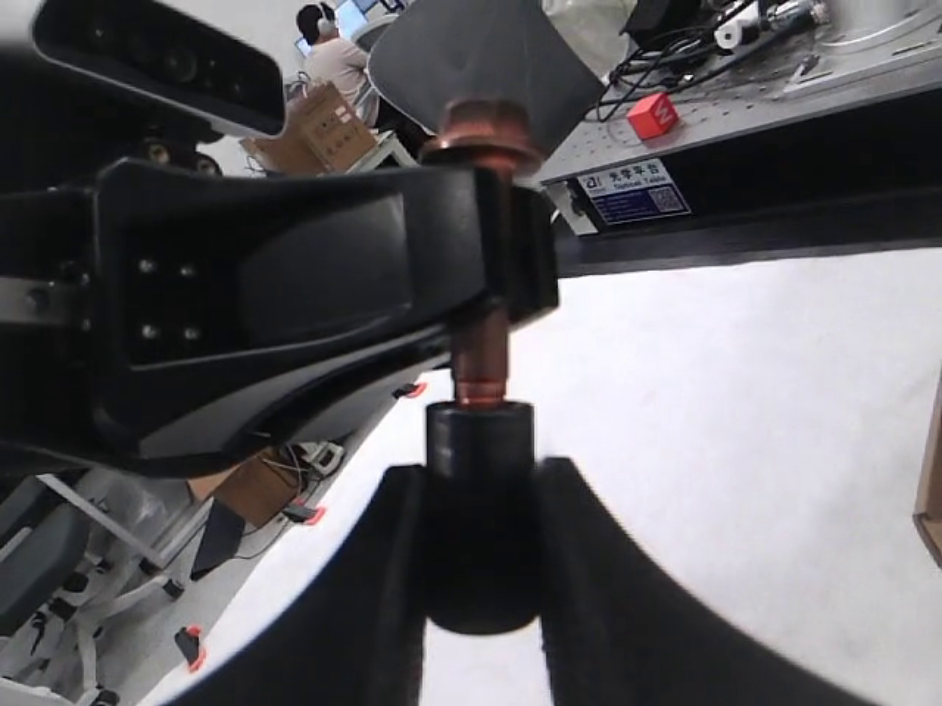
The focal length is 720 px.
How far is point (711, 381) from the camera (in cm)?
47.3
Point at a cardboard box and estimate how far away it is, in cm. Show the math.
Pixel: (326, 138)
Edge pixels: (275, 171), (352, 109)
Size in pixels = sqrt((352 - 275)^2 + (171 - 109)^2) = 99 px
Real size: about 29.1 cm
Distance from the camera = focal length * real size / size in pixels = 720 * 29.1 / 99 = 211.6 cm
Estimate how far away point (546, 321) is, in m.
0.658
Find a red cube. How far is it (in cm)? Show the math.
Pixel: (652, 116)
Edge pixels: (643, 98), (661, 134)
Size in pixels = sqrt((661 - 643)^2 + (134 - 98)^2) = 40 px
Real size: about 3.7 cm
Distance from the camera = focal length * real size / size in pixels = 720 * 3.7 / 40 = 66.6 cm
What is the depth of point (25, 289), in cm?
13.7
